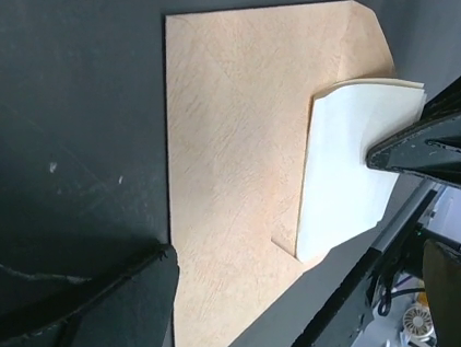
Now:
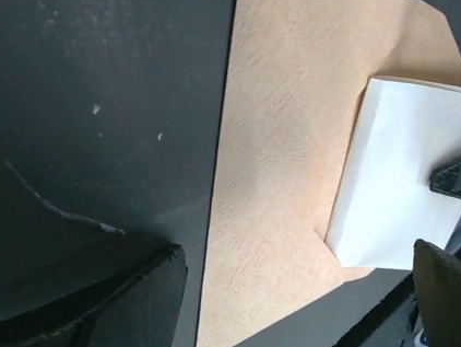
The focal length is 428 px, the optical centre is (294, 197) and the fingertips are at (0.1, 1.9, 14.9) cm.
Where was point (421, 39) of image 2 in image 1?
[355, 39]
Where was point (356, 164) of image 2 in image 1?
[305, 172]
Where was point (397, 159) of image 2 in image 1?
[340, 155]
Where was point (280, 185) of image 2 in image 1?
[235, 213]
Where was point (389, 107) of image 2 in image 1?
[329, 112]
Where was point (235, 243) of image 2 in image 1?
[199, 278]
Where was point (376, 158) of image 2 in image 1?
[321, 161]
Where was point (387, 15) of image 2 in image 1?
[322, 26]
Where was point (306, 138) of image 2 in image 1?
[255, 163]
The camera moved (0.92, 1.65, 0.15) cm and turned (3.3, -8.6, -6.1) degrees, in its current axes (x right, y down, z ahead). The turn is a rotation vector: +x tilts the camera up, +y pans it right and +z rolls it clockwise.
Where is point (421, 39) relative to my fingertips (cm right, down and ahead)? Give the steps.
In image 1: (355, 39)
Lens distortion: small
With the camera's turn undone = (355, 39) rotated by (-3.3, 8.6, 6.1) degrees = (436, 72)
Disparity in y = 72 - 39 = 33 px
Pixels from centre = 72 - 197 = -125 px
Depth = (focal length * move down - pixels from centre * move ahead) / disparity = (428 * 1.65 - (-125) * 0.15) / 33 = (706.2 - (-18.75)) / 33 = 724.95 / 33 = 22.0 cm
Right of the camera = (x - centre x) * depth / focal length = (421 - 294) * 22.0 / 428 = 6.5 cm
Down from the camera = (y - centre y) * depth / focal length = (39 - 197) * 22.0 / 428 = -8.1 cm
Offset = (right, down, depth) - fingertips = (6.5, -8.1, 22.0) - (0.1, 1.9, 14.9) = (6.4, -10.0, 7.1) cm
Between the fingers? no
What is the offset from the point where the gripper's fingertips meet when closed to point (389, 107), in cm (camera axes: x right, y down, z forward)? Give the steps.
In image 1: (329, 112)
Lens distortion: small
With the camera's turn undone = (329, 112) rotated by (-3.3, 8.6, 6.1) degrees = (402, 143)
Disparity in y = 143 - 107 = 36 px
Pixels from centre = 143 - 197 = -54 px
Depth = (focal length * move down - pixels from centre * move ahead) / disparity = (428 * 1.65 - (-54) * 0.15) / 36 = (706.2 - (-8.1)) / 36 = 714.3 / 36 = 19.8 cm
Right of the camera = (x - centre x) * depth / focal length = (389 - 294) * 19.8 / 428 = 4.4 cm
Down from the camera = (y - centre y) * depth / focal length = (107 - 197) * 19.8 / 428 = -4.2 cm
Offset = (right, down, depth) - fingertips = (4.4, -4.2, 19.8) - (0.1, 1.9, 14.9) = (4.3, -6.1, 4.9) cm
Between the fingers? no
